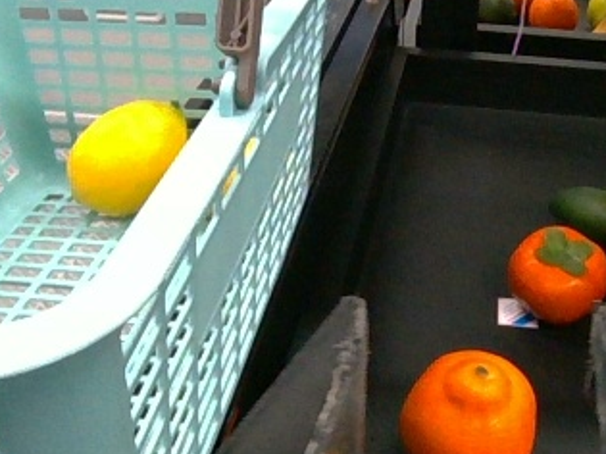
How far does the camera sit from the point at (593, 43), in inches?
Approximately 38.2 inches

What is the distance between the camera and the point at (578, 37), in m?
Approximately 0.982 metres

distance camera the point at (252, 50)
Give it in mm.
Approximately 254 millimetres

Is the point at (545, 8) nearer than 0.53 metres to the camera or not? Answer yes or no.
No

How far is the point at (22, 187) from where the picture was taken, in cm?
Approximately 59.4 centimetres

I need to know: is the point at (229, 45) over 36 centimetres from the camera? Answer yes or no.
No

